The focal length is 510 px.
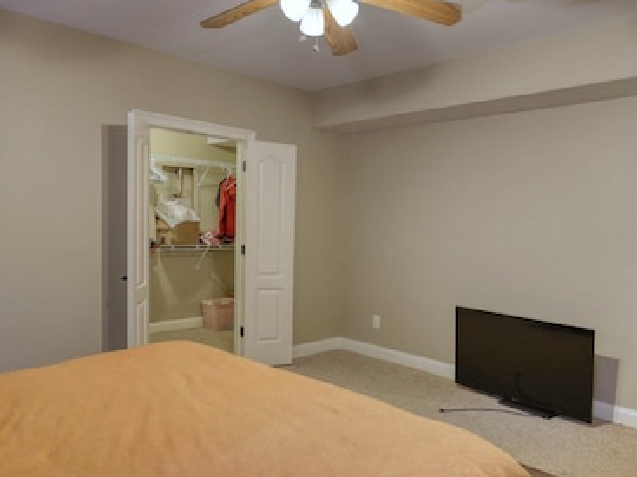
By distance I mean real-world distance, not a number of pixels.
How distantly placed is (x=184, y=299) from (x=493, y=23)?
446cm

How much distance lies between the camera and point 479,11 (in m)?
2.84

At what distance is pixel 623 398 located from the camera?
3.23 m

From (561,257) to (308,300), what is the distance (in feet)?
7.79

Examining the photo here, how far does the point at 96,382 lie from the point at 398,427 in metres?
1.18

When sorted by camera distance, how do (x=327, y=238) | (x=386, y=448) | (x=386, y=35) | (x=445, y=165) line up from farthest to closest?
(x=327, y=238), (x=445, y=165), (x=386, y=35), (x=386, y=448)

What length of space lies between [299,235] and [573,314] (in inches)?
97.5

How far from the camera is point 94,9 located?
3.16 m

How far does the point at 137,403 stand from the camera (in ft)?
5.77

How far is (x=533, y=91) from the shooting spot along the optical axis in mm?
3246

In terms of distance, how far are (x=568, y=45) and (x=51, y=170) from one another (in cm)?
335

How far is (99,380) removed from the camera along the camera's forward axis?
199 cm

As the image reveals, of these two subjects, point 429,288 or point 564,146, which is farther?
point 429,288

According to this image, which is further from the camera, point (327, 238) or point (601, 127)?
point (327, 238)

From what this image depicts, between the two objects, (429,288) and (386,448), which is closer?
(386,448)

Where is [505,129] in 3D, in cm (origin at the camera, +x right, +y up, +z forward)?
(146, 84, 386)

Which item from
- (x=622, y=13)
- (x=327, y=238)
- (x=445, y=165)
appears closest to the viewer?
(x=622, y=13)

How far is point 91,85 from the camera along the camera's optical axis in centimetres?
357

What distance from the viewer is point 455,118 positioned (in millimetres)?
4100

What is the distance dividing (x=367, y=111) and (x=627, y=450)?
309 centimetres

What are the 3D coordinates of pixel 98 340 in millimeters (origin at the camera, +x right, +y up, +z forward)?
(-1506, -713, 3619)

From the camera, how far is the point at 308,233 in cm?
490

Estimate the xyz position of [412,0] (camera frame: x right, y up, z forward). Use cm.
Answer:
(41, 101, 217)
